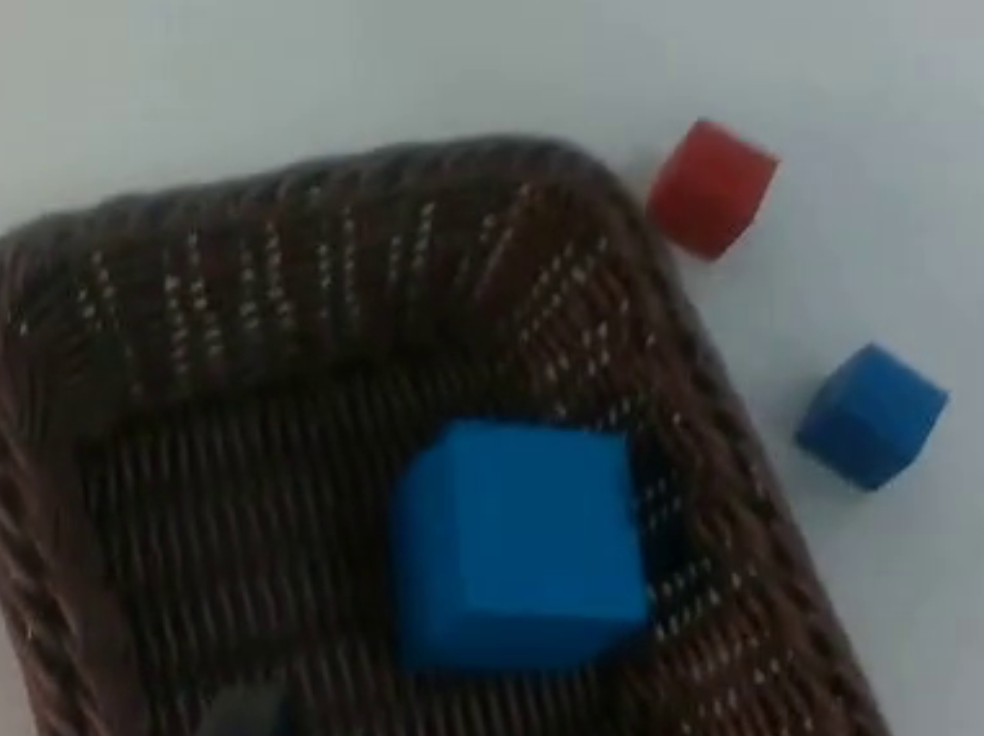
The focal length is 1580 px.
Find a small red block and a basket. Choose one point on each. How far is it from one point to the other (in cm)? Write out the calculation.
Small red block: at (706, 197), depth ≈ 50.1 cm
Basket: at (200, 378), depth ≈ 44.9 cm
Gap in the image plane ≈ 16.5 cm
Depth gap = 50.1 - 44.9 = 5.2 cm
Straight-line distance = √(gap in the image plane² + depth gap²) = √(16.5² + 5.2²) = 17.3 cm
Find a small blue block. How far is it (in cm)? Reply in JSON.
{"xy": [517, 535], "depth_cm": 39.0}
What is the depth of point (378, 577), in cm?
43.9
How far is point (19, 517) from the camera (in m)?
0.366
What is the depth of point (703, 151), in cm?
50.6
